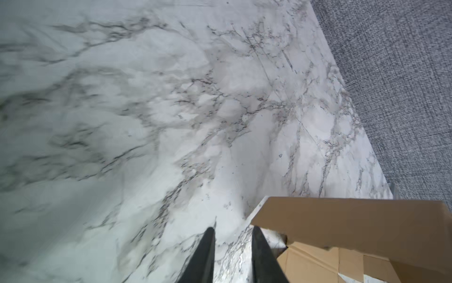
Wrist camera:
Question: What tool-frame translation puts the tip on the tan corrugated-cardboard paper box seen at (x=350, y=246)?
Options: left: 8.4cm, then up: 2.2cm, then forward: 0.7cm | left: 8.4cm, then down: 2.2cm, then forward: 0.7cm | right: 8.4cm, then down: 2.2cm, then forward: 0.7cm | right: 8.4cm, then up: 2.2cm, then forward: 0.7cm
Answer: right: 8.4cm, then down: 2.2cm, then forward: 0.7cm

